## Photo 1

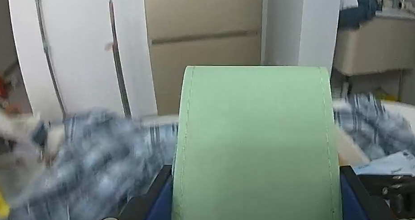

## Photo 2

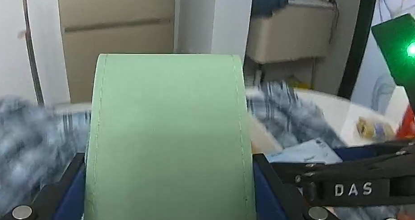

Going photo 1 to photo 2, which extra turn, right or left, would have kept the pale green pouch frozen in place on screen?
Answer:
Left.
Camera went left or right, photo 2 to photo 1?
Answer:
Left.
